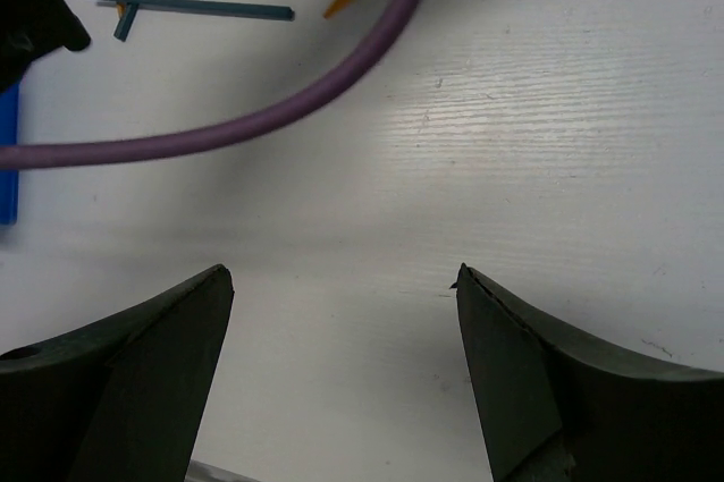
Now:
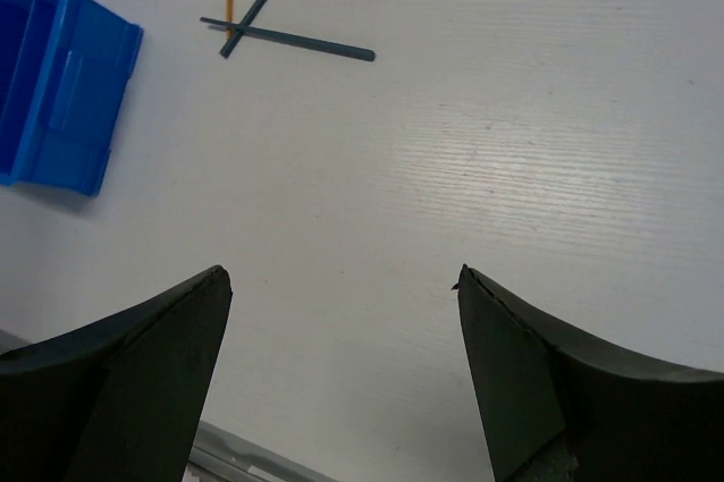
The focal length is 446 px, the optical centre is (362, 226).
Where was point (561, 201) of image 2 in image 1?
[534, 163]
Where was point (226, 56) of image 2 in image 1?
[123, 38]
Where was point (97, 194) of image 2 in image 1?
[14, 222]
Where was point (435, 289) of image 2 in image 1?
[403, 285]
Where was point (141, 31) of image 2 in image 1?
hidden
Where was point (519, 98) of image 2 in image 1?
[470, 43]
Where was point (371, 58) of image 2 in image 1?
[289, 16]
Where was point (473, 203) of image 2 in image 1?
[433, 179]
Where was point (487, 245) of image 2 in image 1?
[455, 226]
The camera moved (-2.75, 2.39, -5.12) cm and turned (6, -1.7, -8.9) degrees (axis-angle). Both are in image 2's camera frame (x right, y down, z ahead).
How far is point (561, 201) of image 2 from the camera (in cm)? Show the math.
Same point in image 1: (534, 163)
Lens distortion: small
Corrected for the turn = (534, 163) rotated by (-6, 1.7, 8.9) degrees = (552, 238)
Shift in y = 238 - 201 = 37 px
Pixels from centre = 238 - 226 = 12 px
Depth = (focal length · move down - pixels from centre · move ahead) / shift = (446 · 2.39 - 12 · (-5.12)) / 37 = (1065.94 - (-61.44)) / 37 = 1127.38 / 37 = 30.5 cm
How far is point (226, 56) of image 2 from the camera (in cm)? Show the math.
Same point in image 1: (123, 38)
Lens distortion: small
Corrected for the turn = (123, 38) rotated by (-6, 1.7, 8.9) degrees = (175, 62)
Shift in x = 175 - 226 = -51 px
Pixels from centre = 175 - 362 = -187 px
Depth = (focal length · move right - pixels from centre · move ahead) / shift = (446 · (-2.75) - (-187) · (-5.12)) / (-51) = (-1226.5 - 957.44) / (-51) = -2183.94 / (-51) = 42.8 cm
